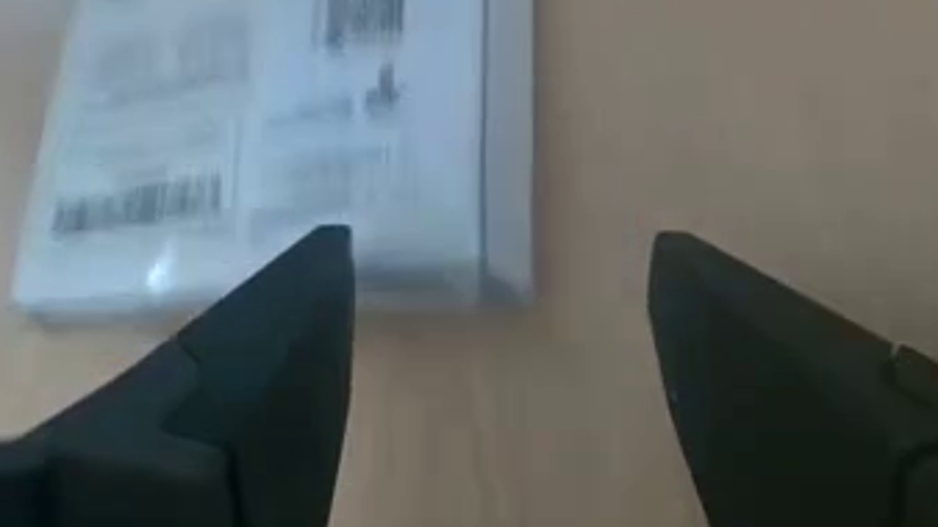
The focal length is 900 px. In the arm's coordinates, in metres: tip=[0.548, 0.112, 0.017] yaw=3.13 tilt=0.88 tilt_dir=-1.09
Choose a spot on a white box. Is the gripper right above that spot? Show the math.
White box: pixel (292, 84)
Spot straight below the gripper: (565, 302)
Gap right in the image: about -0.032 m
Gap up in the image: about 0.032 m
Image right, in the arm's axes = (cos(yaw), sin(yaw)) = (cos(3.13), sin(3.13)) = (-1.000, 0.012)
Image up, in the arm's axes = (-sin(yaw), cos(yaw)) = (-0.012, -1.000)
Move = gap right * image right + gap up * image up = -0.032 * (-1.000, 0.012) + 0.032 * (-0.012, -1.000) = (0.032, -0.032) m
Target = tip + move = (0.548, 0.112) + (0.032, -0.032) = (0.580, 0.080) m
Distance to move = sqrt(0.032^2 + (-0.032)^2) = 0.045 m
Lined up (within 0.02 m)? 0.045 >= 0.02, so no
